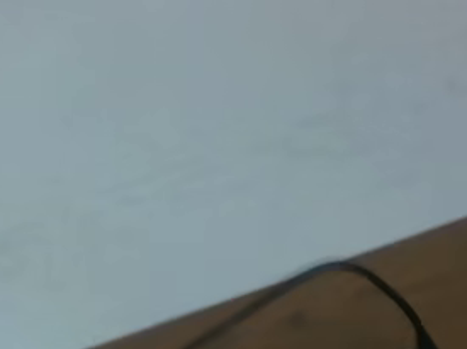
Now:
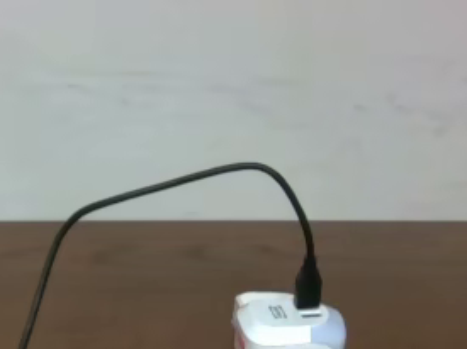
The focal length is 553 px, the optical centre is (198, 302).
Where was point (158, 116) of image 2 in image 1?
[215, 195]
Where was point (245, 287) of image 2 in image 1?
out of view
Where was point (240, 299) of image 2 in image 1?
out of view
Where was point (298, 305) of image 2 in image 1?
out of view
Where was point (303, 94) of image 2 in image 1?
[354, 117]
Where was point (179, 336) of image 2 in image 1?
out of view
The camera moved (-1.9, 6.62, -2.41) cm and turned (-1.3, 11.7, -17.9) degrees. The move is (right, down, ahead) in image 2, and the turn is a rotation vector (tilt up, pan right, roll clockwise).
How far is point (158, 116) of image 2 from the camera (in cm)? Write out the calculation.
Match in image 1: (215, 195)
Lens distortion: small
Corrected for the turn = (215, 195) rotated by (1.3, -11.7, 17.9) degrees = (138, 174)
Parallax in y = 174 - 116 = 58 px
Pixels from centre = 174 - 302 = -128 px
Depth = (focal length * move down - pixels from centre * move ahead) / parallax = (553 * 6.62 - (-128) * (-2.41)) / 58 = (3660.86 - 308.48) / 58 = 3352.38 / 58 = 57.8 cm
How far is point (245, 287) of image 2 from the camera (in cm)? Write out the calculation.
Match in image 1: out of view, so can't triangulate
Depth: about 49.7 cm
